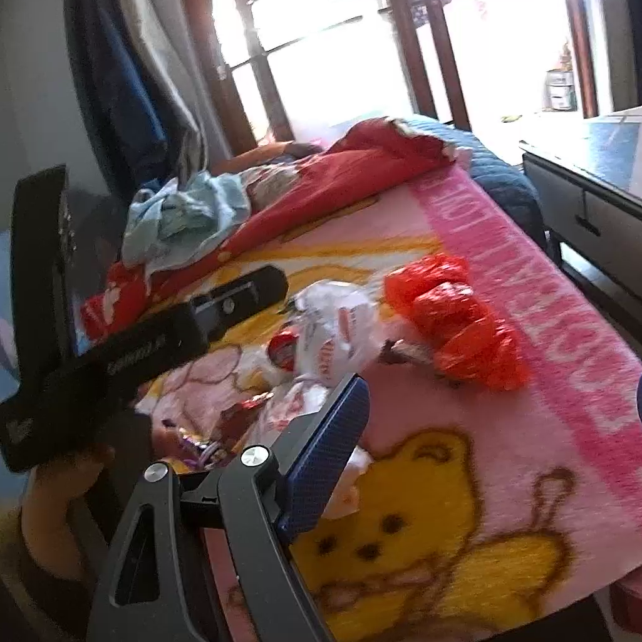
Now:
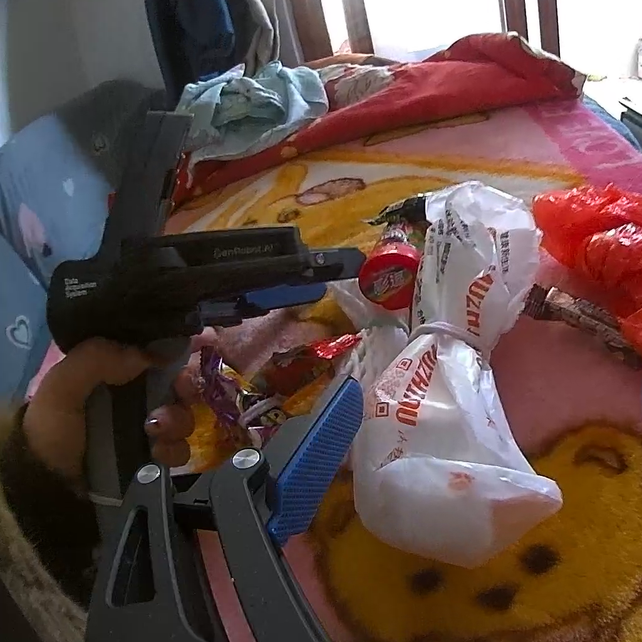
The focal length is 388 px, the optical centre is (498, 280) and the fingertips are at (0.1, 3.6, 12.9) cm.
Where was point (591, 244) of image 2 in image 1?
[414, 304]
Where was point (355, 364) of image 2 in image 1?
[268, 410]
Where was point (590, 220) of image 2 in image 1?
[419, 285]
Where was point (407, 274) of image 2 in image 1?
[295, 347]
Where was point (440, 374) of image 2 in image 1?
[304, 405]
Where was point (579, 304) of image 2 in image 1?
[414, 348]
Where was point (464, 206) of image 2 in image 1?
[320, 297]
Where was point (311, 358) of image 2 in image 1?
[244, 411]
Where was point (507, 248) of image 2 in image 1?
[354, 319]
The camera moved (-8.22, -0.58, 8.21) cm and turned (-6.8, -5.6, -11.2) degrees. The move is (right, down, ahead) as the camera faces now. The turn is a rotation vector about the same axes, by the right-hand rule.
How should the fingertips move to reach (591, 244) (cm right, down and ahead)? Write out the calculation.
In image 1: (414, 304)
Lens distortion: small
Corrected for the turn = (414, 304) rotated by (6.8, 5.6, 11.2) degrees = (454, 245)
Shift in x = 454 − 591 = -137 px
Pixels from centre = 454 − 498 = -44 px
Depth = (focal length × move right − pixels from centre × move ahead) ÷ shift = (388 × (-8.22) − (-44) × 8.21) ÷ (-137) = (-3189.36 − (-361.24)) ÷ (-137) = -2828.12 ÷ (-137) = 20.6 cm
Right of the camera ≈ 5.1 cm
Down from the camera ≈ -2.0 cm
Offset = (right, down, depth) − fingertips = (5.1, -2.0, 20.6) − (0.1, 3.6, 12.9) = (5.0, -5.6, 7.7) cm
Is that point where the fingertips would close? no
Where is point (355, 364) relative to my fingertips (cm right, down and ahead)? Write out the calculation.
In image 1: (268, 410)
Lens distortion: too large to triangulate
Depth ≈ 16.0 cm
Right of the camera ≈ -6.3 cm
Down from the camera ≈ 3.7 cm
Offset = (right, down, depth) − fingertips = (-6.3, 3.7, 16.0) − (0.1, 3.6, 12.9) = (-6.4, 0.1, 3.1) cm
Is that point where the fingertips would close? no
